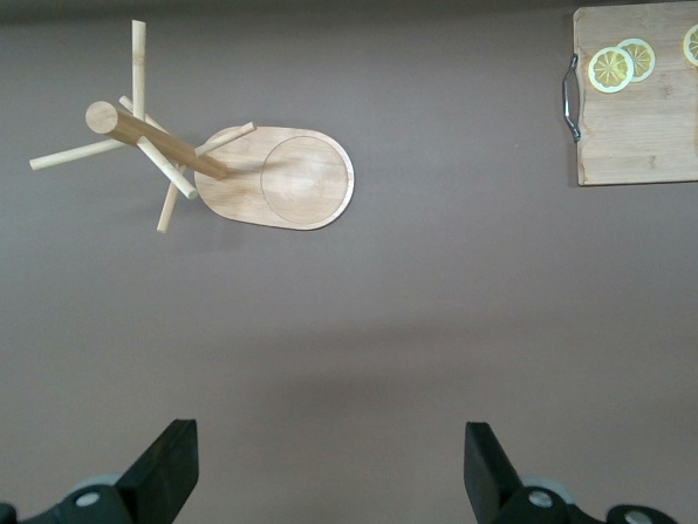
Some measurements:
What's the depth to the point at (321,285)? About 63.9 centimetres
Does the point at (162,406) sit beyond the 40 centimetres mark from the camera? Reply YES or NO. YES
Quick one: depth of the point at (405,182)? About 62.6 centimetres
